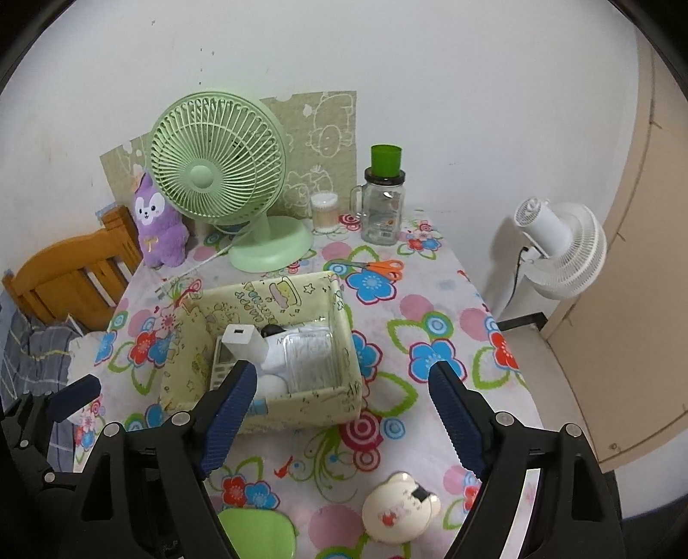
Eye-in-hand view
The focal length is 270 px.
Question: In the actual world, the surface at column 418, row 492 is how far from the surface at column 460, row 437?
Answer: Estimated: 21.2 centimetres.

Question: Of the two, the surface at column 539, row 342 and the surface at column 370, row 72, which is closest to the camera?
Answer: It's the surface at column 370, row 72.

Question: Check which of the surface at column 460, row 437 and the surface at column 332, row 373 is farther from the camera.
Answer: The surface at column 332, row 373 is farther.

